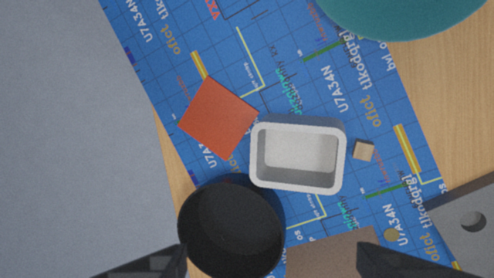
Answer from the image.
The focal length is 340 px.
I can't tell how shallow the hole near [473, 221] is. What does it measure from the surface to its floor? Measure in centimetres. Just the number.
1.5
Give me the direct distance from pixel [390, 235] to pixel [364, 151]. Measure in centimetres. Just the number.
11.7
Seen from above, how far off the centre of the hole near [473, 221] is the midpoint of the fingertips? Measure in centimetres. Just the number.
20.4
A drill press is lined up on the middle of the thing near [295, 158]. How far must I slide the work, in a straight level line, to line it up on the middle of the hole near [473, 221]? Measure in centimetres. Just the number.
20.1
